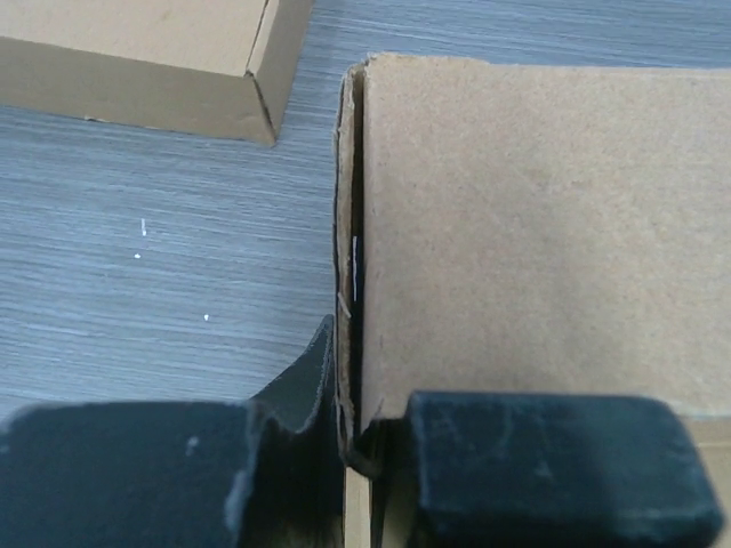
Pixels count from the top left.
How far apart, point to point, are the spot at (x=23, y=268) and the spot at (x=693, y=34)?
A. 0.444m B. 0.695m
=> A
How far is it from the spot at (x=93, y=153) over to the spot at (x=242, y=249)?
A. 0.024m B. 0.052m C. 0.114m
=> C
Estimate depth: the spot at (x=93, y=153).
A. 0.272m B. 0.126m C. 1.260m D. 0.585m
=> A
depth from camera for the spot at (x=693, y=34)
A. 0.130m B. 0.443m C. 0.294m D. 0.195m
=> C
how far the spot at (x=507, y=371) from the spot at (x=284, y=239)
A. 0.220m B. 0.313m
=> A
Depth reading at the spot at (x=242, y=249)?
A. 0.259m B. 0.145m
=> A
